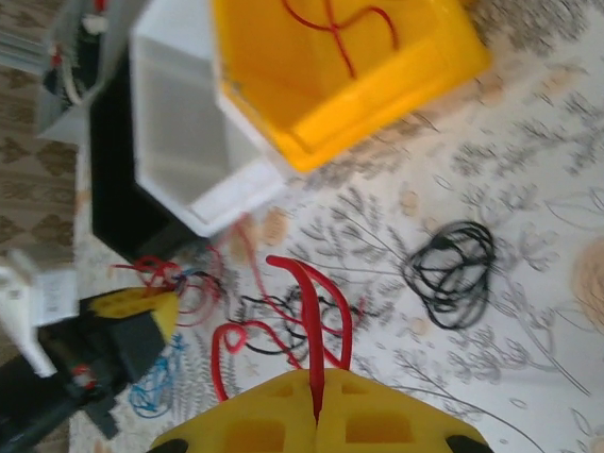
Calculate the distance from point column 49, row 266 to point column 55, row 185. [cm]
around 63.1 cm
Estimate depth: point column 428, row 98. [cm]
around 19.4 cm
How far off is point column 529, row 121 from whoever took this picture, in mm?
around 187 mm
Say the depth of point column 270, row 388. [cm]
around 8.1 cm
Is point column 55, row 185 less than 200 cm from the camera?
yes
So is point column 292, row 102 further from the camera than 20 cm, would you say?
yes
